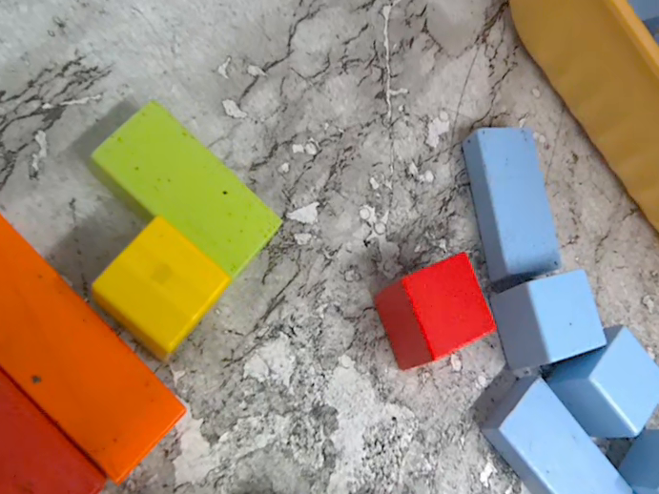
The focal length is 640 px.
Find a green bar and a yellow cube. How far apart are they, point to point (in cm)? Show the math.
Green bar: pixel (153, 159), depth ≈ 21.0 cm
Yellow cube: pixel (159, 287), depth ≈ 18.9 cm
Difference in the image plane ≈ 4.0 cm
Depth difference = 21.0 − 18.9 = 2.1 cm
Total distance = √(difference in the image plane² + depth difference²) = √(4.0² + 2.1²) = 4.5 cm
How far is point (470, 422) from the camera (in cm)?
24.9
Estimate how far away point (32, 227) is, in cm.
20.6
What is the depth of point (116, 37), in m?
0.229
